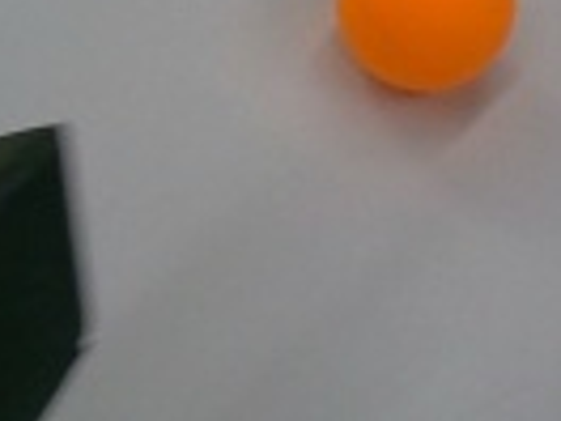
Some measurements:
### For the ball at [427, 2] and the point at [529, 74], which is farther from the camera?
The point at [529, 74].

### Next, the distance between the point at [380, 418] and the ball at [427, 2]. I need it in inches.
3.3 inches.

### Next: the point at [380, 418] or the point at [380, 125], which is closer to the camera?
The point at [380, 418].

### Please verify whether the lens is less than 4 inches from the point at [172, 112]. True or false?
False.

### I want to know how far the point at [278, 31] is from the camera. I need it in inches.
8.5 inches.

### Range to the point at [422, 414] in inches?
7.1 inches.

